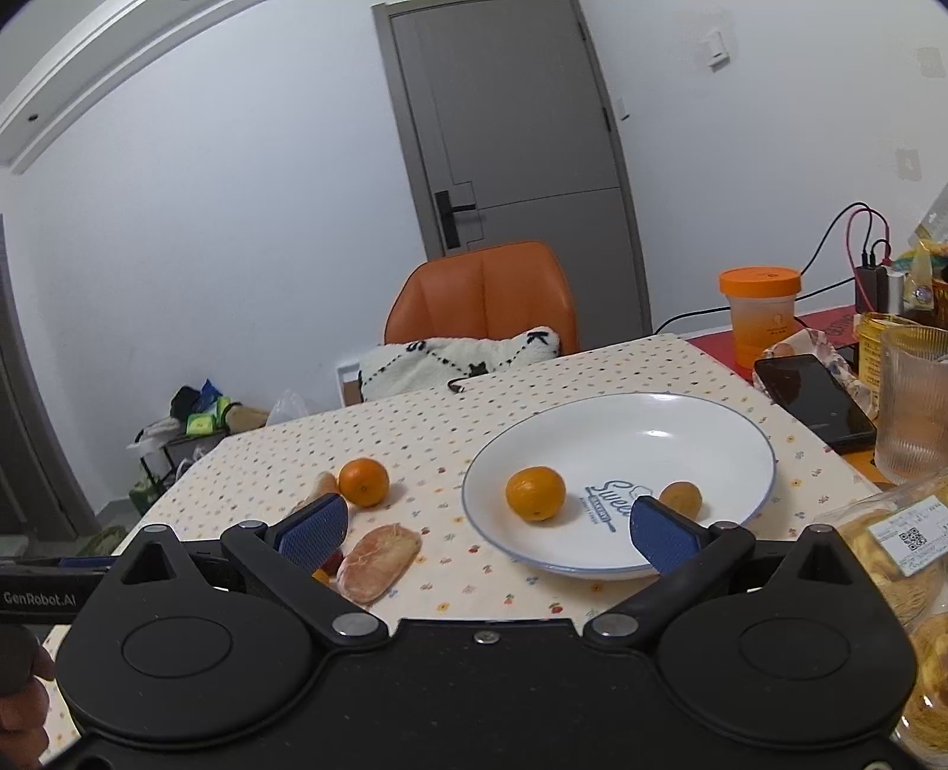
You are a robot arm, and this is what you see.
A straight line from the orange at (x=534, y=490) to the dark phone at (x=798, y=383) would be 11 inches long.
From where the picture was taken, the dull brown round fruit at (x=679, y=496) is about 10 inches away.
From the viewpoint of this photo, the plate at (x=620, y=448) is 13 inches away.
